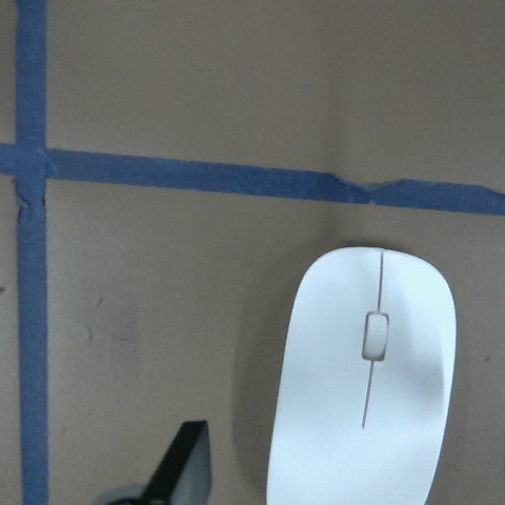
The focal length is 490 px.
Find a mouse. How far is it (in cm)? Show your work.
Position in the image: (369, 362)
Edges: (282, 370), (450, 394)
Size in the image = √((450 - 282)² + (394 - 370)²) = 170 px
Real size ≈ 5.8 cm
Depth = focal length · real size / size in the image = 490 · 5.8 / 170 = 16.7 cm
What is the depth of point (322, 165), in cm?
17.1
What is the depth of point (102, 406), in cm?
18.3
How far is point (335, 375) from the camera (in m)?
0.164
